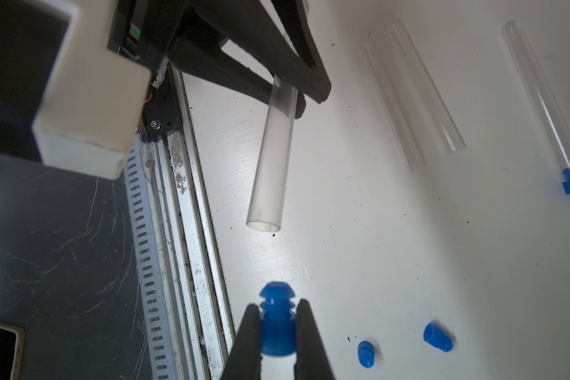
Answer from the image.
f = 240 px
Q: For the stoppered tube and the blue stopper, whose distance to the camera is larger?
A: the stoppered tube
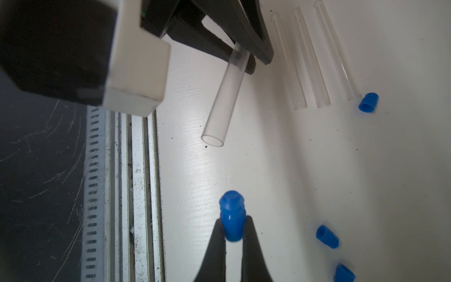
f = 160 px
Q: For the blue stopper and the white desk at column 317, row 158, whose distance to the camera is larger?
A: the white desk
